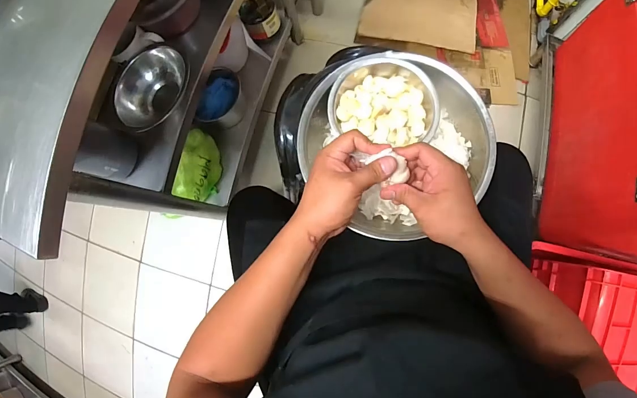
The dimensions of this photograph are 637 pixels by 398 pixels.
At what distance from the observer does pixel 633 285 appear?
0.49 metres

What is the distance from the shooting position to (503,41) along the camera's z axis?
107.3 cm

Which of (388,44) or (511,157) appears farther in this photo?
(388,44)

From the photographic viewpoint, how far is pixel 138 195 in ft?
1.71

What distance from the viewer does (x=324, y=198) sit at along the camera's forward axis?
39.8cm

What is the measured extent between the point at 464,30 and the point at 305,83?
0.82 meters

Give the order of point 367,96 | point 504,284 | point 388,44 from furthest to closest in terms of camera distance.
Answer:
point 388,44 > point 367,96 > point 504,284

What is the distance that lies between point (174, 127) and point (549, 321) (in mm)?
686

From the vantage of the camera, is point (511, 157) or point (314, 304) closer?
point (314, 304)

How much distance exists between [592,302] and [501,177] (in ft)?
1.12

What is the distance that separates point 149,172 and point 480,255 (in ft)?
1.89

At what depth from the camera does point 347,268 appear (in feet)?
1.74

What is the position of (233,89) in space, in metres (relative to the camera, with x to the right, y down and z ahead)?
(-0.233, -0.292, 0.889)

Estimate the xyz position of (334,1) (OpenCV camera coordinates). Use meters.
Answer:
(0.032, -0.759, 1.192)

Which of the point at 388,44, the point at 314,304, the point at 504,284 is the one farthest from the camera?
the point at 388,44

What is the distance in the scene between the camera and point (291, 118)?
0.61 meters

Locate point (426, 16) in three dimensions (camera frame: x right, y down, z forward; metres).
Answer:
(0.363, -0.681, 1.116)

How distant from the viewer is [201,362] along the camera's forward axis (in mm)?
352

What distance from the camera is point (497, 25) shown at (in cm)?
108.4

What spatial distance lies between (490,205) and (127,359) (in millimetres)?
1315

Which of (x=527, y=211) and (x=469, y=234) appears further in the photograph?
(x=527, y=211)

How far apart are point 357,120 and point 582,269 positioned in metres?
0.57

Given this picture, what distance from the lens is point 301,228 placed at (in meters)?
0.41
